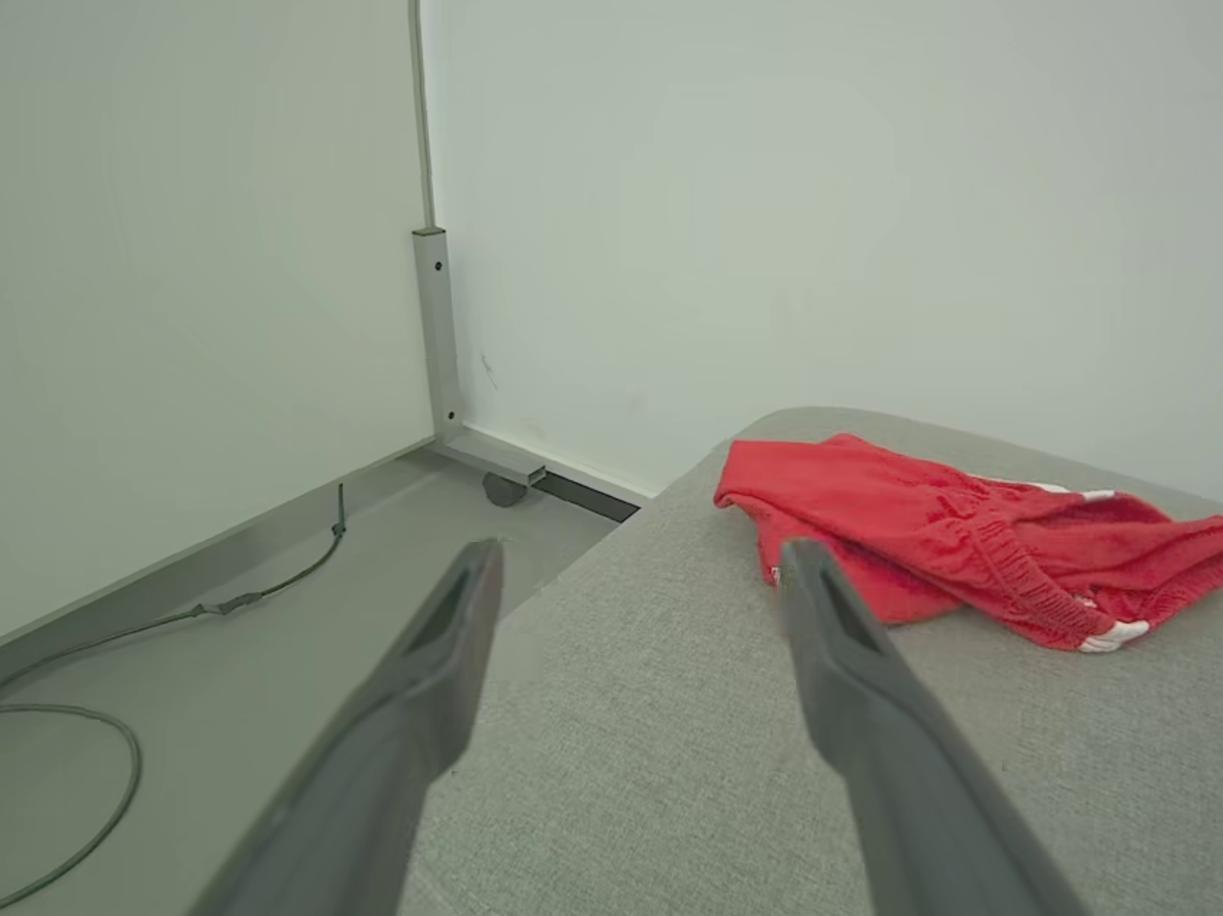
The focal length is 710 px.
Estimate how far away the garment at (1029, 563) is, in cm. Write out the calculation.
Physical size: about 22.6 cm
Opposite edges: (714, 496), (1201, 600)
Size in pixels = sqrt((1201 - 714)^2 + (600 - 496)^2) = 498 px
Distance from the camera = focal length * physical size / size in pixels = 710 * 22.6 / 498 = 32.2 cm
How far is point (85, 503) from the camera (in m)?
0.645
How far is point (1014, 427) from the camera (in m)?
0.667
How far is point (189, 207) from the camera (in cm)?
65.2
